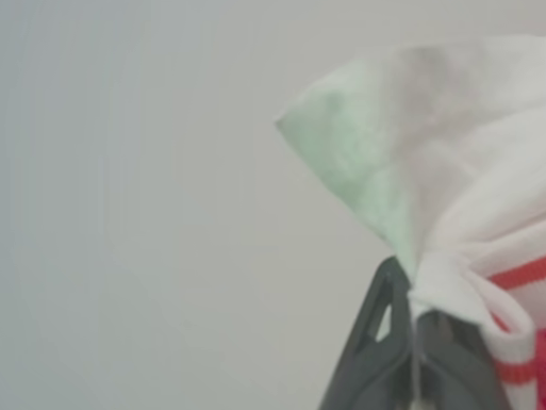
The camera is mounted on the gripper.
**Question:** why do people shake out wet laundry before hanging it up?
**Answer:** it helps get the wrinkles out so it dries smoother.

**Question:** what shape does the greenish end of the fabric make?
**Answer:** it comes to a pointed corner, kind of like a triangle.

**Question:** What's the camera depth reading for the spot at (10, 134)? Tell me briefly.
**Answer:** I'd say 312 millimeters.

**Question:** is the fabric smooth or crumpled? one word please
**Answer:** crumpled

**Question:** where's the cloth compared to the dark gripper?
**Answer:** the cloth is between the tips of the gripper's jaws.

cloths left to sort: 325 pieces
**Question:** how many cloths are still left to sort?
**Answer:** there are 325 pieces left to sort.

**Question:** How much distance separates the camera from the spot at pixel (44, 164)? Tell me briefly.
**Answer:** 309 millimeters or so.

